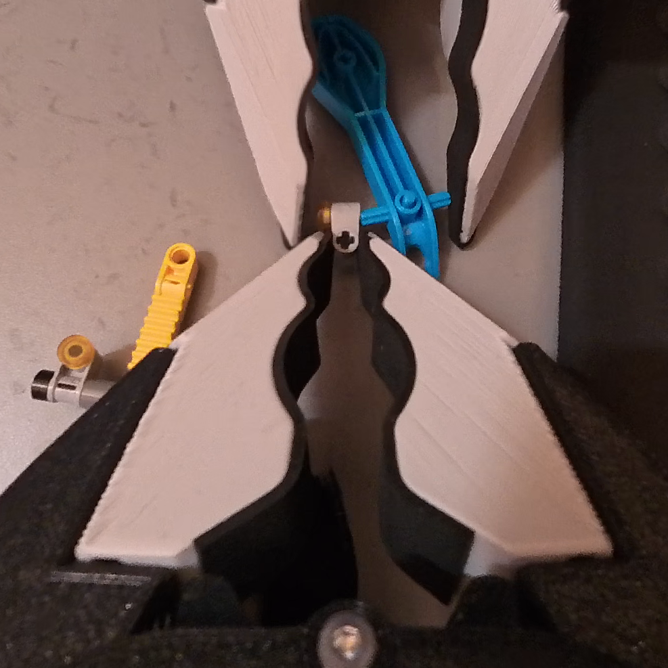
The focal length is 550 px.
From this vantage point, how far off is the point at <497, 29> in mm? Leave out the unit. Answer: 120
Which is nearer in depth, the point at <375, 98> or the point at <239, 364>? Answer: point at <239, 364>
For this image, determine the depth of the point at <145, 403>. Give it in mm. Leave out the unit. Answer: 85
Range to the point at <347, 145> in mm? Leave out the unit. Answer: 169
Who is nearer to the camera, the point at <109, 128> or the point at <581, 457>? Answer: point at <581, 457>
